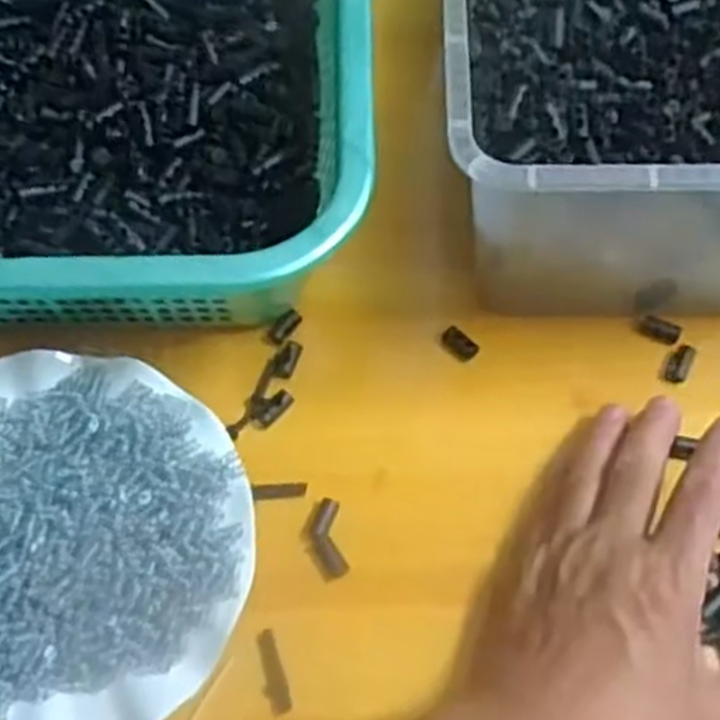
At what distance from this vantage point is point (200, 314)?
0.466 m

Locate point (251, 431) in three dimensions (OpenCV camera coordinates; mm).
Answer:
(-53, 34, 466)

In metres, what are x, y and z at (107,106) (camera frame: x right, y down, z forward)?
(-0.129, -0.129, 0.484)

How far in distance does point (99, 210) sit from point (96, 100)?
66mm

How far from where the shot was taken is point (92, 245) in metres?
0.447

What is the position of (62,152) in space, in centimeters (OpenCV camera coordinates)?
(-15.1, -10.5, 48.2)

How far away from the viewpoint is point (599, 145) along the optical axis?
1.555ft

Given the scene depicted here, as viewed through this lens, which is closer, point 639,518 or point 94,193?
point 639,518

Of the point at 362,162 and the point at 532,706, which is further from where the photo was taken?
the point at 362,162

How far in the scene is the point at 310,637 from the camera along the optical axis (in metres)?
0.425

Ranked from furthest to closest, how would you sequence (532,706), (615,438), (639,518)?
(615,438), (639,518), (532,706)

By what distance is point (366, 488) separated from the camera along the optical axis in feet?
1.498

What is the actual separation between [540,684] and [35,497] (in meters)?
0.231

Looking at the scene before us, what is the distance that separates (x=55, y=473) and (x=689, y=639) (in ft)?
0.905

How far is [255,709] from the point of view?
41.3 cm

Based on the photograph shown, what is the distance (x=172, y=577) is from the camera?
0.408 meters

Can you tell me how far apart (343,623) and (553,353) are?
0.169 metres

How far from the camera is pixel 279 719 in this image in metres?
0.412

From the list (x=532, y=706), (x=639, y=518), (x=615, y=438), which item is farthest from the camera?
(x=615, y=438)

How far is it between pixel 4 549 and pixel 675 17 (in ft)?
1.384

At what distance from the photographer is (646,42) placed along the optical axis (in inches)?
19.50

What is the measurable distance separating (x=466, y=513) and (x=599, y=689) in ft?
0.357
